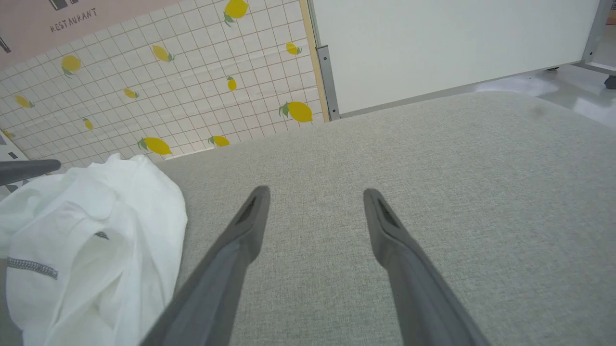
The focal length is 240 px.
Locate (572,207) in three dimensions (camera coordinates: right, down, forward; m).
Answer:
(0.202, 0.027, 0.170)

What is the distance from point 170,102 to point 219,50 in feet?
0.873

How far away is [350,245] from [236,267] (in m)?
0.124

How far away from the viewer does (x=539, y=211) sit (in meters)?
0.172

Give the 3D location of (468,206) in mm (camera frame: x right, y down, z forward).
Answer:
(129, 28, 186)

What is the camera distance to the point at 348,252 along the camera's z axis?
175mm

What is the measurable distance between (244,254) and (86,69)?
1.043 metres

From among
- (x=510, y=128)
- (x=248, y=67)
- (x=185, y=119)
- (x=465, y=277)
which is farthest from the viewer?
(x=185, y=119)

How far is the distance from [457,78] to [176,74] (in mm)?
1080

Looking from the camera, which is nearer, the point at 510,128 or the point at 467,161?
the point at 467,161

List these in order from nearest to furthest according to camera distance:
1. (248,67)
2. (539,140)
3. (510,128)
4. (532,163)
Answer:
(532,163) < (539,140) < (510,128) < (248,67)

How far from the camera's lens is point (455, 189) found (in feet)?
0.667

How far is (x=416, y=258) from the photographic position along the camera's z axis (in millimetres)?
70

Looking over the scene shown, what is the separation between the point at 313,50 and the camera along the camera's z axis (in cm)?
74.7

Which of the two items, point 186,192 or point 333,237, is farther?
point 186,192

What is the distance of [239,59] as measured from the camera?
2.480 feet

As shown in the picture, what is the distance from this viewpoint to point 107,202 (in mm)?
203

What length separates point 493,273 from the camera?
14.3 cm

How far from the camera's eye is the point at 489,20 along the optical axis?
85.0 cm

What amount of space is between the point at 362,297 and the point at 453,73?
1.102 metres

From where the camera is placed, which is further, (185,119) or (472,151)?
(185,119)

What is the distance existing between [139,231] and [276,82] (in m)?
0.696

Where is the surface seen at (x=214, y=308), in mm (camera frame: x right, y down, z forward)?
(-23, 35, 59)
